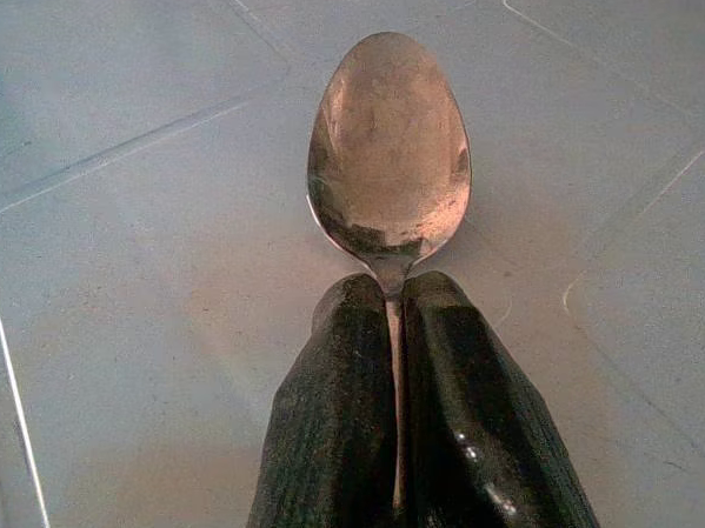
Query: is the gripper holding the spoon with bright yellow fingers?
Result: No, the fingers gripping it are black.
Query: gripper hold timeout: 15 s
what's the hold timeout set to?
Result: The hold timeout is set to 15 s.
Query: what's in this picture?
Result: Two dark gripper fingers hold a metal spoon by its handle above a grey surface marked with lines.
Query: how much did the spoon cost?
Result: Can't tell from a photo.
Query: depth of the metal spoon at pixel column 391, row 151
Result: Approximately 11.4 centimetres.
